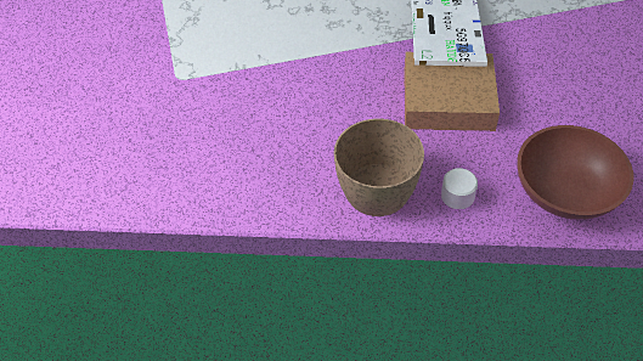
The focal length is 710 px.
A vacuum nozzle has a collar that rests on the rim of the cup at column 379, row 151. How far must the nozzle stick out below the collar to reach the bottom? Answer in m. 0.045
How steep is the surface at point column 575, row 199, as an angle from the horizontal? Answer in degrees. 0
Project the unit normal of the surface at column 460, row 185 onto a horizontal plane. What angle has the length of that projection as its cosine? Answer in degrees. 90
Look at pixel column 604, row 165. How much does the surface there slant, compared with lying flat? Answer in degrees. 52
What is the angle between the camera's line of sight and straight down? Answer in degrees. 38
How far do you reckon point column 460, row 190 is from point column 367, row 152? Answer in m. 0.082
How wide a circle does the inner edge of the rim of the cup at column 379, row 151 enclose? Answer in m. 0.064
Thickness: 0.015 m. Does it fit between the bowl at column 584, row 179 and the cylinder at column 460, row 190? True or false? True
